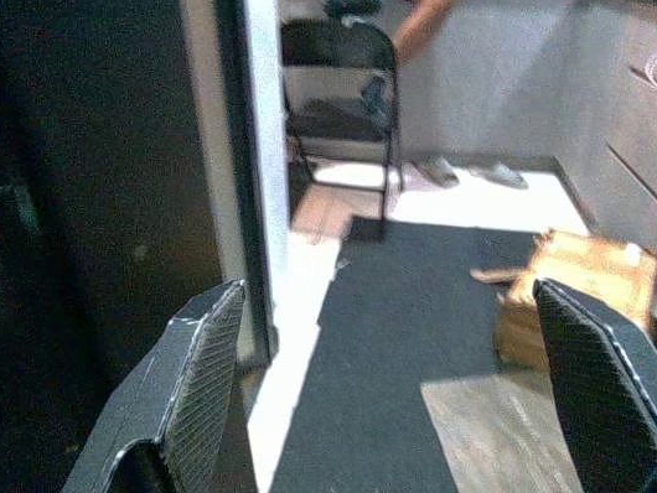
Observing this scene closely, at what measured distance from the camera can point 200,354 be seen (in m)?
0.08

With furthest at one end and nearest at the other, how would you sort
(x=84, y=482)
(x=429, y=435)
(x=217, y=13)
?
(x=429, y=435) > (x=217, y=13) > (x=84, y=482)

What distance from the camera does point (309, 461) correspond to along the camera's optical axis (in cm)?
101.4

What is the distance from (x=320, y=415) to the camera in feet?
3.62

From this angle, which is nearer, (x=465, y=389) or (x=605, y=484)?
(x=605, y=484)

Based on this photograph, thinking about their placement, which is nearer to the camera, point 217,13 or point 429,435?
point 217,13

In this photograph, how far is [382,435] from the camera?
1061 millimetres

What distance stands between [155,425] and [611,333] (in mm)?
72

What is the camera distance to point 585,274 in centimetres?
119.7

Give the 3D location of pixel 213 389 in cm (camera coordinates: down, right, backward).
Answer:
(2.5, -2.0, -9.0)

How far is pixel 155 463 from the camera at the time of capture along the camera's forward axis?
0.07 metres

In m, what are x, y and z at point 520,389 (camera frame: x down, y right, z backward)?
(0.325, 0.435, -1.156)

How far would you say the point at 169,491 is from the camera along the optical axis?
0.07 metres

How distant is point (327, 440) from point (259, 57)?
30.79 inches

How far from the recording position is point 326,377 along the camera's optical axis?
47.01 inches

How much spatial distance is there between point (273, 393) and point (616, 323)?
1131 mm

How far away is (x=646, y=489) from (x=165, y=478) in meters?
0.07

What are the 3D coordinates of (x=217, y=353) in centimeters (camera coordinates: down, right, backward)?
(2.0, -2.0, -9.3)

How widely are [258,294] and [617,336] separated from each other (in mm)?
1067

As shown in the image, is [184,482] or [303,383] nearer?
[184,482]

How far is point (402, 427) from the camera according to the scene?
1075 millimetres

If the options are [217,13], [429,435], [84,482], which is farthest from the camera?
[429,435]

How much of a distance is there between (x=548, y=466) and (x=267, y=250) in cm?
71.0
